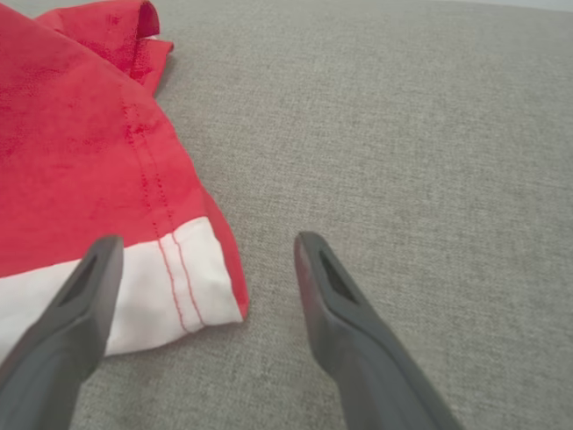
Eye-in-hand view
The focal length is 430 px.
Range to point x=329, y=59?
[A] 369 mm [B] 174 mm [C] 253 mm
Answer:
C
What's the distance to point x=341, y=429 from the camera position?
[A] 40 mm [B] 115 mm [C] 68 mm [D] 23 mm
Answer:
B
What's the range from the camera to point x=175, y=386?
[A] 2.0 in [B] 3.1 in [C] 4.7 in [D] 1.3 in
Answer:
C
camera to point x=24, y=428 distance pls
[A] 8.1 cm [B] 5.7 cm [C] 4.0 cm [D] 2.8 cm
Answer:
B
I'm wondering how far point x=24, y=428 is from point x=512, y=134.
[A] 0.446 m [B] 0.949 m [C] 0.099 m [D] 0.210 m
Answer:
D
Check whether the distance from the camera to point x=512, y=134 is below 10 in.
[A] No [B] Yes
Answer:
B
